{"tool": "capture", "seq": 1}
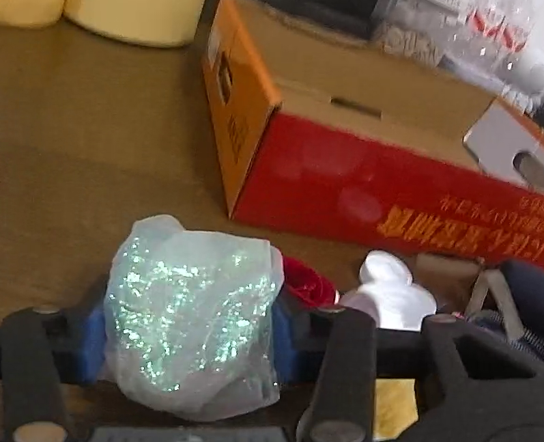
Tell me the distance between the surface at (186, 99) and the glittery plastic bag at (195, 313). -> That's roughly 28.5cm.
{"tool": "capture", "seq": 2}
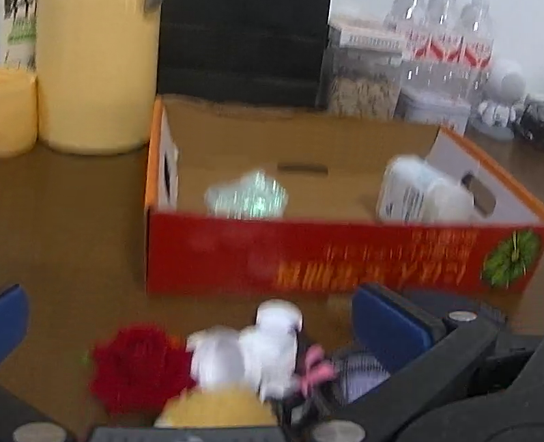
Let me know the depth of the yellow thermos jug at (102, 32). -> 46.8cm.
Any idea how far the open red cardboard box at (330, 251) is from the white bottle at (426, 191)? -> Looks like 13.0cm.
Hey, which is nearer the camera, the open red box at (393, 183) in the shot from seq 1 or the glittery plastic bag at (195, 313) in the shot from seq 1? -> Pretty sure it's the glittery plastic bag.
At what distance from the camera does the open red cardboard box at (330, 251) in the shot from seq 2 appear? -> Roughly 34.5cm.
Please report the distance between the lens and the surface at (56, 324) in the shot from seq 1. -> Around 10.1cm.
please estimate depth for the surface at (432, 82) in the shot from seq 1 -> Its depth is about 50.2cm.
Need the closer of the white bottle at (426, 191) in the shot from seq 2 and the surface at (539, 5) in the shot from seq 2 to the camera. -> The white bottle at (426, 191) in the shot from seq 2.
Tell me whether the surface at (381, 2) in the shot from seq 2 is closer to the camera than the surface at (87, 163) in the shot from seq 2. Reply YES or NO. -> NO.
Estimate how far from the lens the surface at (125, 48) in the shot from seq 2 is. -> Somewhere near 48.7cm.
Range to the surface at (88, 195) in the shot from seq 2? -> Roughly 45.1cm.
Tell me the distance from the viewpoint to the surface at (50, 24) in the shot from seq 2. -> The depth is 46.1cm.
